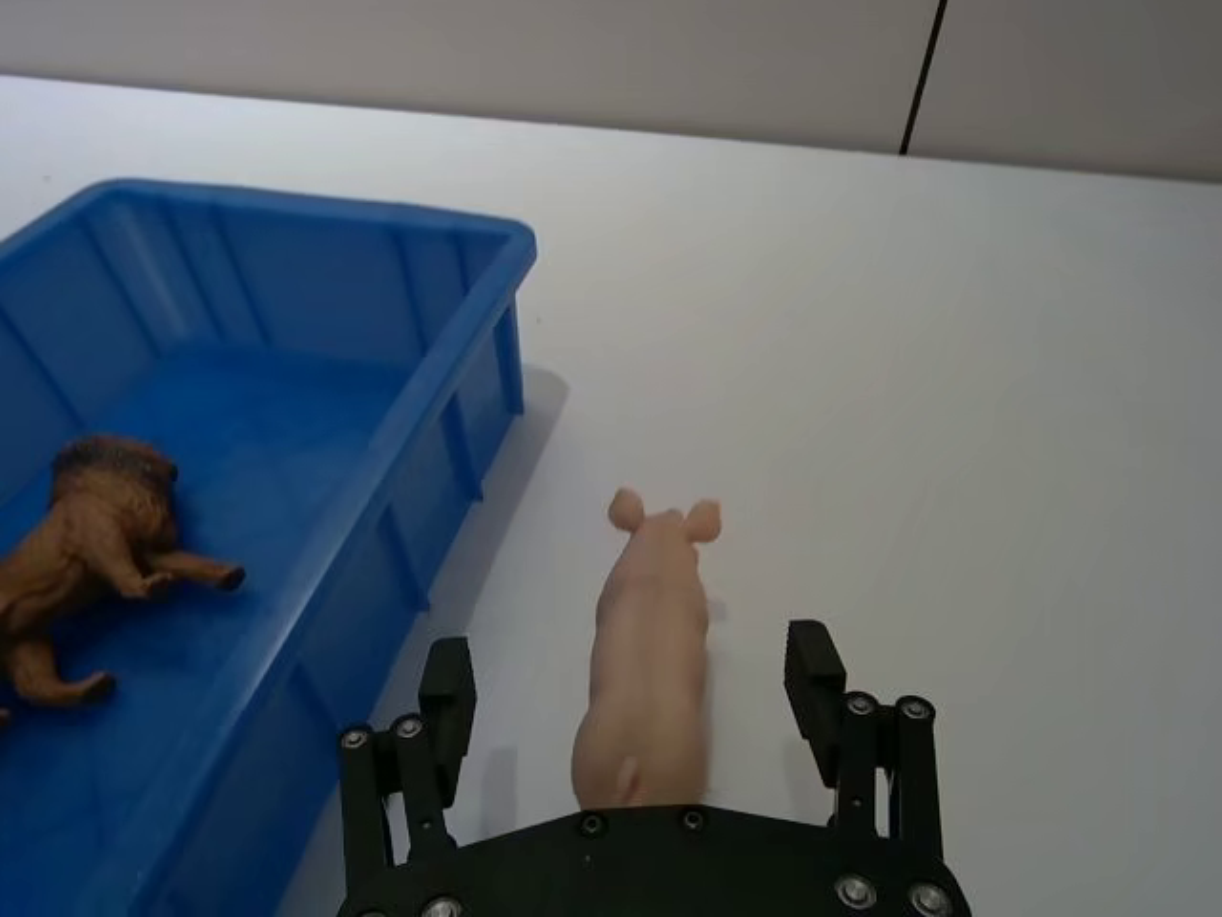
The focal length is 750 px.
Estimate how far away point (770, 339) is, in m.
0.34
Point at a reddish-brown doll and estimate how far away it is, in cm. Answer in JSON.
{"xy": [86, 545], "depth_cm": 20.7}
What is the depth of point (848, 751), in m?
0.14
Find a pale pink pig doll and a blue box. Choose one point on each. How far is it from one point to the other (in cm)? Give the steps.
Pale pink pig doll: pixel (650, 648), depth ≈ 17.2 cm
Blue box: pixel (287, 203), depth ≈ 27.4 cm
Offset across the image ≈ 18.7 cm
Depth offset = 27.4 − 17.2 = 10.2 cm
Total distance = √(offset across the image² + depth offset²) = √(18.7² + 10.2²) = 21.3 cm
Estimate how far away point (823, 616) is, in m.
0.24
